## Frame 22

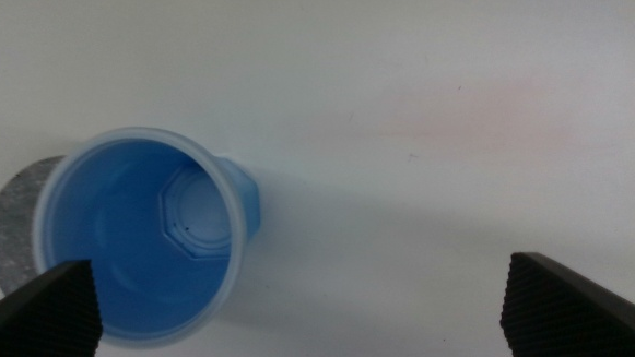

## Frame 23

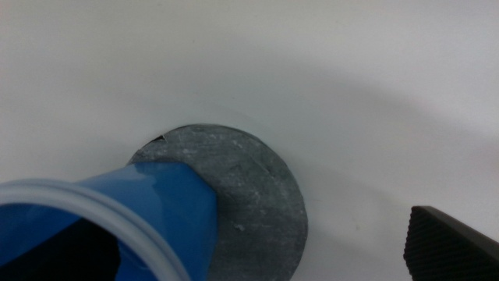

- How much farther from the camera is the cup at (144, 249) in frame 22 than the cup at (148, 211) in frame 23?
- 10.2 cm
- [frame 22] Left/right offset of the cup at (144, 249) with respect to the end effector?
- 7.1 cm to the left
